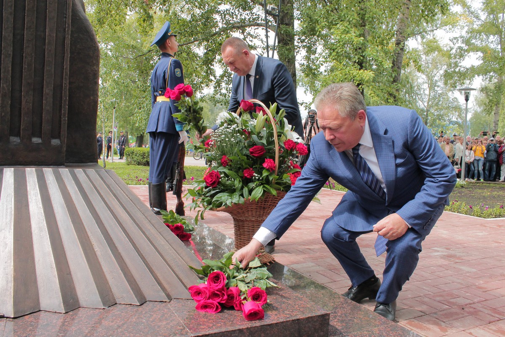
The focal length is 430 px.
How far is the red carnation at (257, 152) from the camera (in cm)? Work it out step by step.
Endpoints: (249, 151), (265, 151)
Actual span ≈ 11.4 cm
Span in pixels = 265 − 249 = 16 px
Distance = focal length × actual span ÷ span in pixels = 430 × 11.4 ÷ 16 = 306.4 cm
